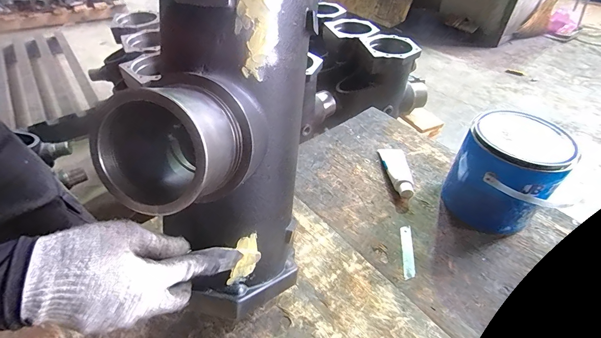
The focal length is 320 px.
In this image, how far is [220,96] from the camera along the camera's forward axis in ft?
0.925

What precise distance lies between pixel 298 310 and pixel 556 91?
2.005 metres

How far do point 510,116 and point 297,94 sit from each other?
15.32 inches

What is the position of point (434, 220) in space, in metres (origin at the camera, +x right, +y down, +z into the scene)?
(0.240, 0.093, 0.565)

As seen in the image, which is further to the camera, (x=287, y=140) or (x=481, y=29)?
(x=481, y=29)

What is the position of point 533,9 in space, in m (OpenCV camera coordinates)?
(1.521, -1.038, 2.065)

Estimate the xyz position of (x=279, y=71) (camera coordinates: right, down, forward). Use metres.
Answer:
(-0.022, -0.100, 0.327)

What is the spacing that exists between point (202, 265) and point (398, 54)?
0.900 meters

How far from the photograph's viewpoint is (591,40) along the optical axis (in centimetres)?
204.7

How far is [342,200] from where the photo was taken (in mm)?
607

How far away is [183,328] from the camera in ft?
1.429

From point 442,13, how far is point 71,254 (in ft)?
9.092

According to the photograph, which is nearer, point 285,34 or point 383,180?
point 285,34

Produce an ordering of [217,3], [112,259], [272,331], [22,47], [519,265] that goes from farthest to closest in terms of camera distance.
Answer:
[22,47] → [519,265] → [272,331] → [217,3] → [112,259]

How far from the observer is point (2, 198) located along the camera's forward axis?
0.457m

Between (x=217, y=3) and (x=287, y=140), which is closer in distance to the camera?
(x=217, y=3)

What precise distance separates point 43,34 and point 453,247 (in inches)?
109.58

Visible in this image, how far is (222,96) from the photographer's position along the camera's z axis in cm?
28.2

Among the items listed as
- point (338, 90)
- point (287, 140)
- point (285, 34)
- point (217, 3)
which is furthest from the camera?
point (338, 90)

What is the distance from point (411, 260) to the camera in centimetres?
51.2

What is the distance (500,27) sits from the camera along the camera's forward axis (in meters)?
2.172

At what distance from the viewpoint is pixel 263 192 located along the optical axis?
35.4 centimetres

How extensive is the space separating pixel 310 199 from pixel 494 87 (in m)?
1.730
